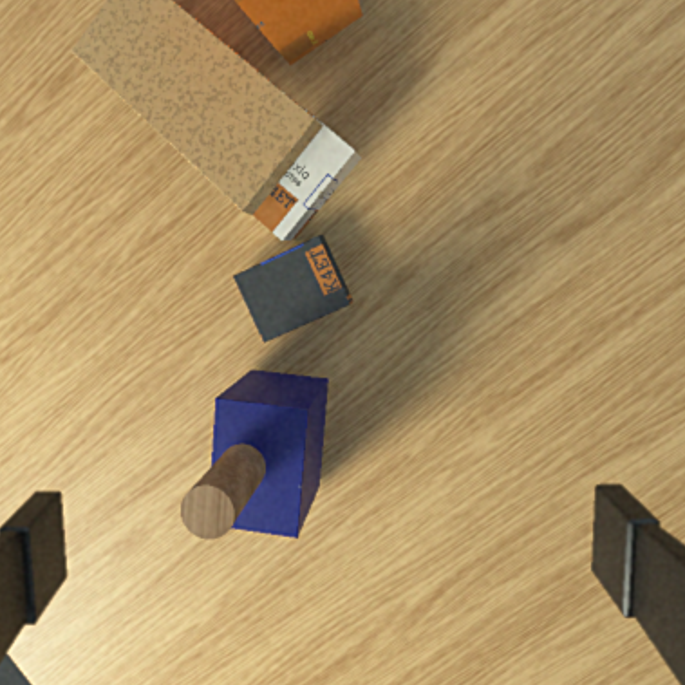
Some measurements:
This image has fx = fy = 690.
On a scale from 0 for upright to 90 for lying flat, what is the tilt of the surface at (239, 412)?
About 90°.
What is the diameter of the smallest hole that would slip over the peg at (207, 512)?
About 2.6cm.
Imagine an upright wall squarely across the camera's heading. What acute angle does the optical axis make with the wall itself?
About 12°.
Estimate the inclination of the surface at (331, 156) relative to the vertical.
About 90°.
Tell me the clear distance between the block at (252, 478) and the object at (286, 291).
About 2.2cm.
